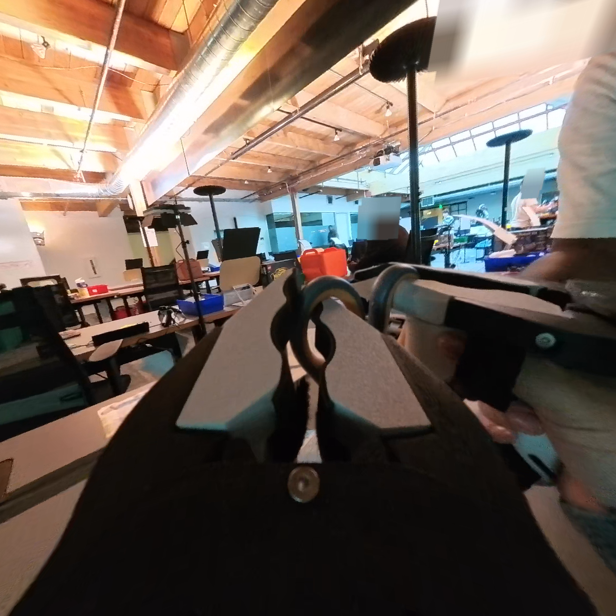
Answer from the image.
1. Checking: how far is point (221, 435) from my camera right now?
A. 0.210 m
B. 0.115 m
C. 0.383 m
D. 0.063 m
D. 0.063 m
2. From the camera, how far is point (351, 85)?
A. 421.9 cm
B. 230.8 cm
A. 421.9 cm
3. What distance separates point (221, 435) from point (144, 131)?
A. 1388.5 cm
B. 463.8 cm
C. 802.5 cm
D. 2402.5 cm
B. 463.8 cm
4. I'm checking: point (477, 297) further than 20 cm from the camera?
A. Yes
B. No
B. No
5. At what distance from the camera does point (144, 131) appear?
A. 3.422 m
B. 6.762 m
A. 3.422 m
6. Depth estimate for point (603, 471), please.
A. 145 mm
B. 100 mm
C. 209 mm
B. 100 mm
